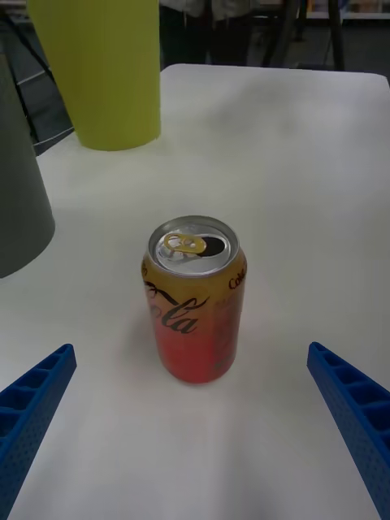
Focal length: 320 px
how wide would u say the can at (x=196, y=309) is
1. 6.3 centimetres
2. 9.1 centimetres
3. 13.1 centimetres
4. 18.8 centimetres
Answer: 1. 6.3 centimetres
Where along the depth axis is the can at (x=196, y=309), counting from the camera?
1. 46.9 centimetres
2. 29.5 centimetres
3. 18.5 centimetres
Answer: 3. 18.5 centimetres
